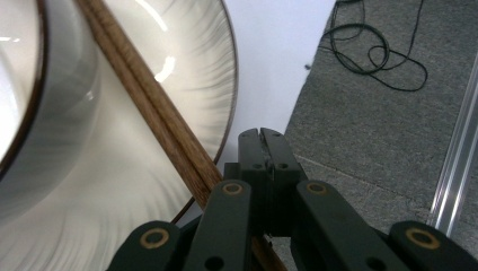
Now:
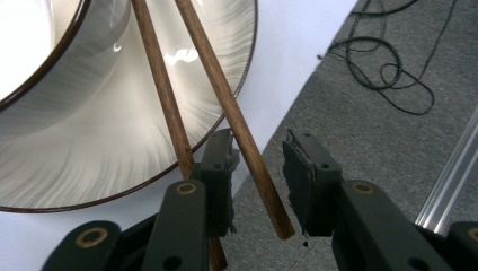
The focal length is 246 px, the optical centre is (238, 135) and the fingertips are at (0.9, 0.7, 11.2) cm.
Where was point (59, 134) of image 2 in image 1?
[50, 204]
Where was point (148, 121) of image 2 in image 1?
[142, 169]
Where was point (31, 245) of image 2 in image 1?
out of view
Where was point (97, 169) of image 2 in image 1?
[96, 234]
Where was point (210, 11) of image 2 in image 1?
[184, 43]
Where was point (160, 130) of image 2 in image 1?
[156, 178]
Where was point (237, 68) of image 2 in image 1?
[223, 100]
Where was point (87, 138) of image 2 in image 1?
[81, 200]
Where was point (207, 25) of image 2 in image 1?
[185, 58]
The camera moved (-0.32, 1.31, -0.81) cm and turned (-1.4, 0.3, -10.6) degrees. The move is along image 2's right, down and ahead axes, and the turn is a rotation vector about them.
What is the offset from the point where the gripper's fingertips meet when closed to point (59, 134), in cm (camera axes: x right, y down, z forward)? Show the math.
Same point in image 1: (50, 204)
Lens distortion: small
Corrected for the turn = (50, 204) rotated by (1.4, -0.3, 10.6) degrees = (40, 162)
Parallax in y = 162 − 134 = 28 px
Pixels from centre = 162 − 135 = 27 px
Depth = (focal length × move down − pixels from centre × move ahead) / parallax = (246 × 1.31 − 27 × (-0.81)) / 28 = (322.26 − (-21.87)) / 28 = 344.13 / 28 = 12.3 cm
Right of the camera ≈ -9.1 cm
Down from the camera ≈ 0.0 cm
Offset = (right, down, depth) − fingertips = (-9.1, 0.0, 12.3) − (0.9, 0.7, 11.2) = (-10.0, -0.7, 1.1) cm
Would closing now pinch that exact spot? no
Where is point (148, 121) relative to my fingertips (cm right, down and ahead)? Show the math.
Same point in image 1: (142, 169)
Lens distortion: small
Corrected for the turn = (142, 169) rotated by (1.4, -0.3, 10.6) degrees = (137, 145)
Parallax in y = 145 − 121 = 24 px
Pixels from centre = 145 − 135 = 10 px
Depth = (focal length × move down − pixels from centre × move ahead) / parallax = (246 × 1.31 − 10 × (-0.81)) / 24 = (322.26 − (-8.1)) / 24 = 330.36 / 24 = 13.8 cm
Right of the camera = (x − centre x) × depth / focal length = (148 − 238) × 13.8 / 246 = -5.0 cm
Down from the camera = (y − centre y) × depth / focal length = (121 − 135) × 13.8 / 246 = -0.8 cm
Offset = (right, down, depth) − fingertips = (-5.0, -0.8, 13.8) − (0.9, 0.7, 11.2) = (-5.9, -1.5, 2.6) cm
Would closing now pinch that exact spot? no
